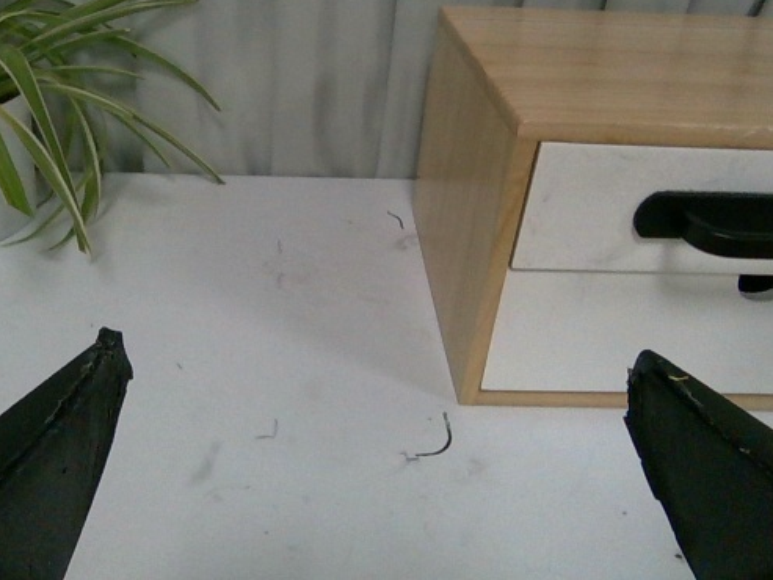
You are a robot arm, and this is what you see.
- the drawer seen at x=587, y=204 forward separation from the gripper tips along the tool axis: 0.216 meters
